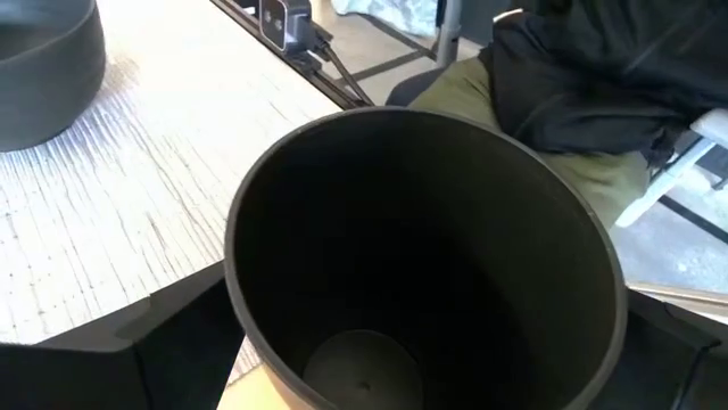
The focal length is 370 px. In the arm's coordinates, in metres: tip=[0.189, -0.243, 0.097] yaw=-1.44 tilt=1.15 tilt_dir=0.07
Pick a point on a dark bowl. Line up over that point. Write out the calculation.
Dark bowl: pixel (34, 101)
Spot straight below the gripper: (368, 374)
Gap right in the picture ≈ -0.193 m
Gap up in the picture ≈ 0.121 m
Picture right, in the arm's axes = (cos(yaw), sin(yaw)) = (cos(-1.44), sin(-1.44)) = (0.130, -0.991)
Picture up, in the arm's axes = (-sin(yaw), cos(yaw)) = (0.991, 0.130)
Move = gap right × picture right + gap up × picture up = -0.193 × (0.130, -0.991) + 0.121 × (0.991, 0.130) = (0.095, 0.207) m
Goal = tip + move = (0.189, -0.243) + (0.095, 0.207) = (0.284, -0.036) m
Distance to move = √(0.095² + 0.207²) = 0.228 m
Lined up to begin with (within 0.02 m)? 0.228 ≥ 0.02, so no
